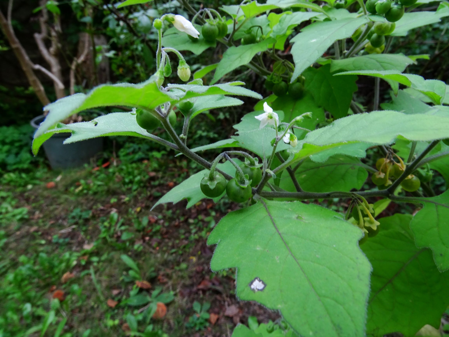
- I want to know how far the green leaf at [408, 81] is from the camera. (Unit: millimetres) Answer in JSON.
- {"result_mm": 178}
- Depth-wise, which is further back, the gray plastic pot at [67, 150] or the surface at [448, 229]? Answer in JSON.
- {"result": "gray plastic pot at [67, 150]"}
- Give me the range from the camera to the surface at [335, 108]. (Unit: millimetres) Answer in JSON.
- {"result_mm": 255}
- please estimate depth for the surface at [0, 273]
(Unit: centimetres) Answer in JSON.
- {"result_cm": 70.6}
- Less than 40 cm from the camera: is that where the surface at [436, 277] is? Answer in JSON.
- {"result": true}
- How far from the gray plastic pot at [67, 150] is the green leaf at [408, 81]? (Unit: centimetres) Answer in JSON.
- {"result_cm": 109.3}
